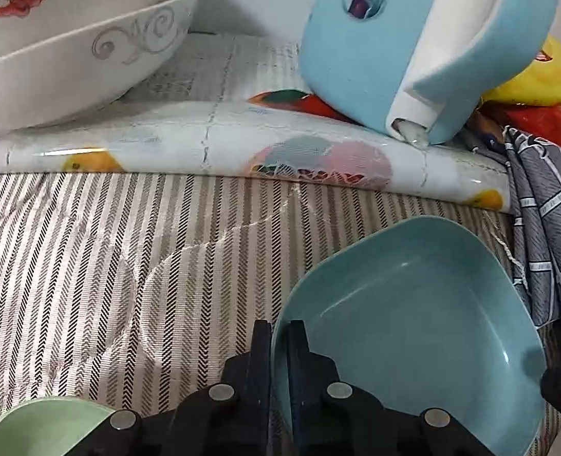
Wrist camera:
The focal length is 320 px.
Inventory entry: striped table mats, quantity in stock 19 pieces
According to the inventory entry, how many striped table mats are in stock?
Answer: 19 pieces
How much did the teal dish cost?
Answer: Can't tell from the photo
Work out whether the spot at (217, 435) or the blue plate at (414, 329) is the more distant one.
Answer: the blue plate at (414, 329)
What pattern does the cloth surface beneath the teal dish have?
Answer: It has narrow dark and light stripes.
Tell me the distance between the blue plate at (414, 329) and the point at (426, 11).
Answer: 16.8 centimetres
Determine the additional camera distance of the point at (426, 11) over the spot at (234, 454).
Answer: 6.6 centimetres
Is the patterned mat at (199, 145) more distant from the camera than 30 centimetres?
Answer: no
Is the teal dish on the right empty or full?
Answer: Empty
